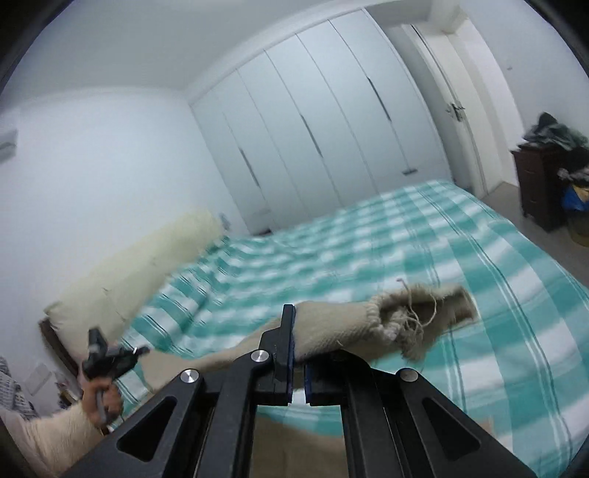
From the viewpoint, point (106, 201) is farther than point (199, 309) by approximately 0.20 metres.
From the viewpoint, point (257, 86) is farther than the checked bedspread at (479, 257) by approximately 1.54 metres.
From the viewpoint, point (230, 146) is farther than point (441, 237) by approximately 1.74 metres.
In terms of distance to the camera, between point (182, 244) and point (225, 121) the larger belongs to point (225, 121).
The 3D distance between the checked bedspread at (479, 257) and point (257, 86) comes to 2.60 metres.
